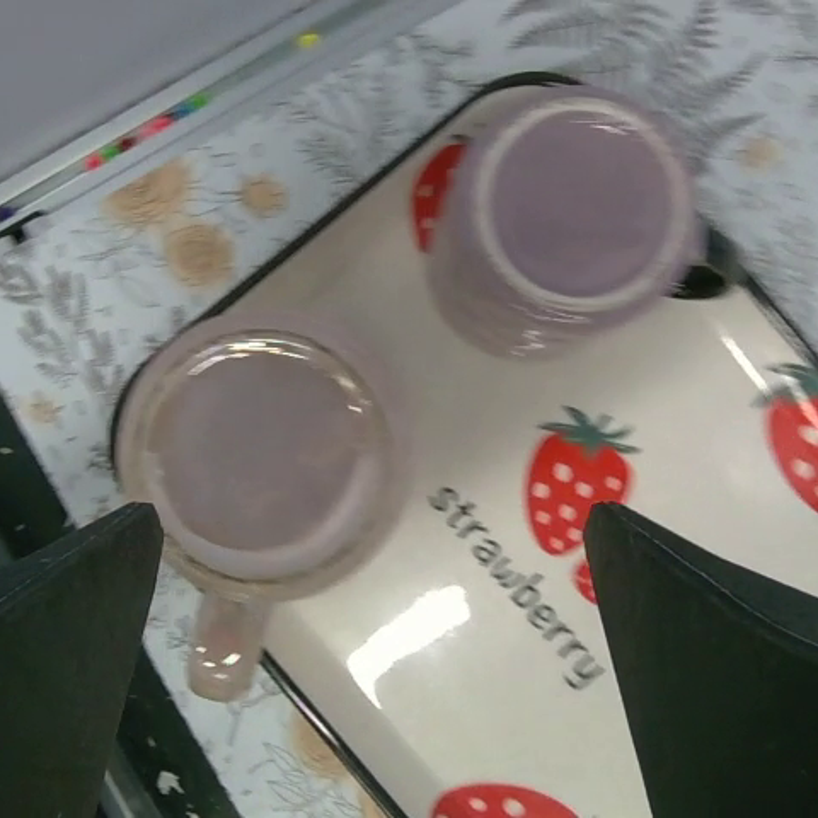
If the hand sits mid-frame, which side of it, left or right, has less room to spare because of the handle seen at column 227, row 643? Format: JSON Answer: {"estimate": "left"}
To move the view from the mug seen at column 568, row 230 over to the handle, should the camera pan right or left? Format: JSON Answer: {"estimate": "left"}
Which way should the camera turn, left or right, for the mug to leave the frame before whatever is at the centre of the current view does? Format: JSON Answer: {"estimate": "left"}
If rows were numbered upward starting from the bottom edge, which of the mug or the handle would be in a higher-numbered row? Format: JSON Answer: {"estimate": "the mug"}
